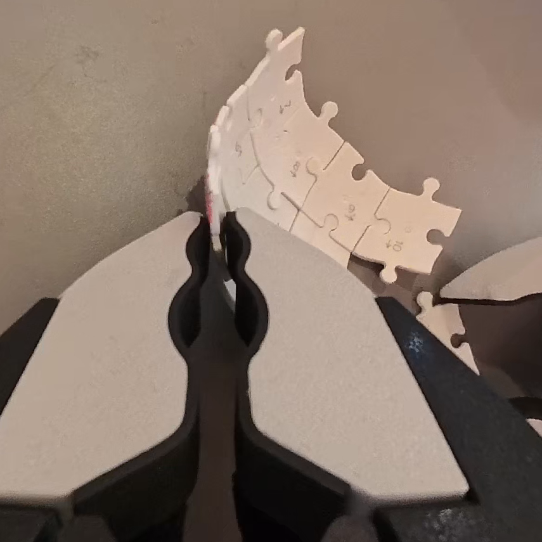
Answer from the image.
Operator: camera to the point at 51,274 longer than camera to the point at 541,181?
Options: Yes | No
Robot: No
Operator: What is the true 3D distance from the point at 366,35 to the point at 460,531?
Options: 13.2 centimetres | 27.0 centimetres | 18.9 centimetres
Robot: 18.9 centimetres
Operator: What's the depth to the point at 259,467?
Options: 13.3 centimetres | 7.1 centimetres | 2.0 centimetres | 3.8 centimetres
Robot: 7.1 centimetres
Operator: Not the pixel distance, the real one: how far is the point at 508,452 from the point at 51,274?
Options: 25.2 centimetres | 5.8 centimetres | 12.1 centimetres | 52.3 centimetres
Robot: 12.1 centimetres
